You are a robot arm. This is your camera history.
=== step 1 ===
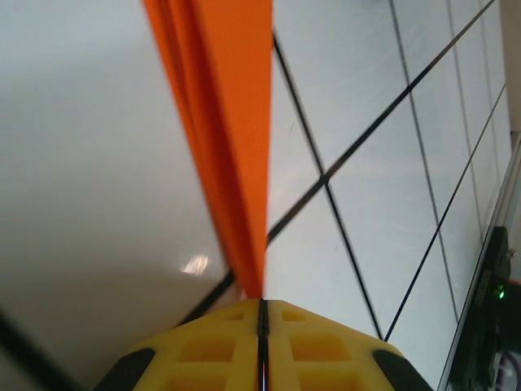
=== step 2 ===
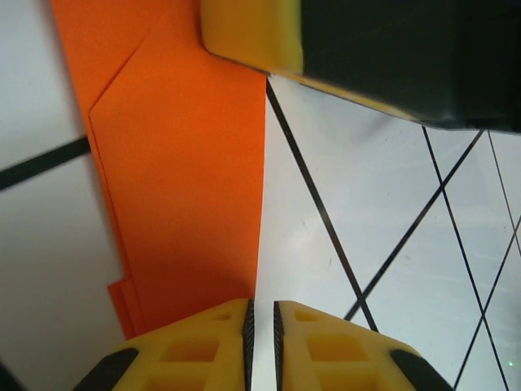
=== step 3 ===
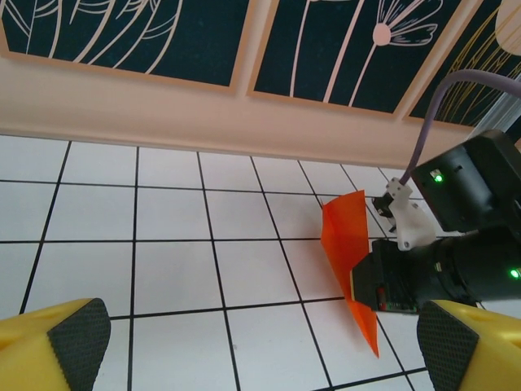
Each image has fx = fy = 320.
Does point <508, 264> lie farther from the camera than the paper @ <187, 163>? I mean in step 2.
Yes.
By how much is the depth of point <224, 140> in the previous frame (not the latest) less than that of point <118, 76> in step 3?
38.7 cm.
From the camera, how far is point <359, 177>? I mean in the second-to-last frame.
14.1 cm.
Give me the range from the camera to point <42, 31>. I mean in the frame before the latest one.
7.1 cm.
